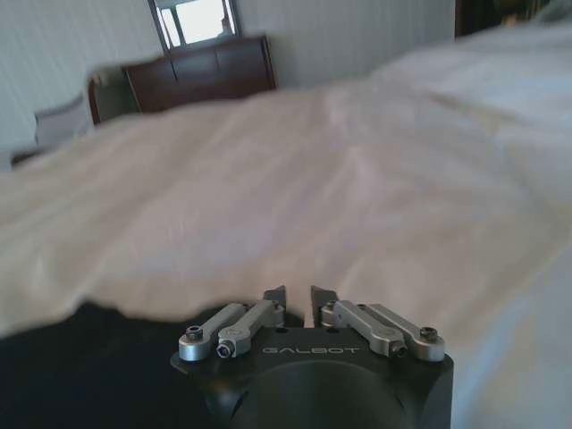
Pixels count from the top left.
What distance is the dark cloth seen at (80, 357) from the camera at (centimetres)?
22.4 centimetres
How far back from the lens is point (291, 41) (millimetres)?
2897 millimetres
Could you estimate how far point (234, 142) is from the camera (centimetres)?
70.4 centimetres
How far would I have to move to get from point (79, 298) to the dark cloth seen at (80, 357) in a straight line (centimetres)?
9.7 centimetres
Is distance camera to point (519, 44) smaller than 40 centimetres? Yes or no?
no
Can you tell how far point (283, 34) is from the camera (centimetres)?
287.4 centimetres
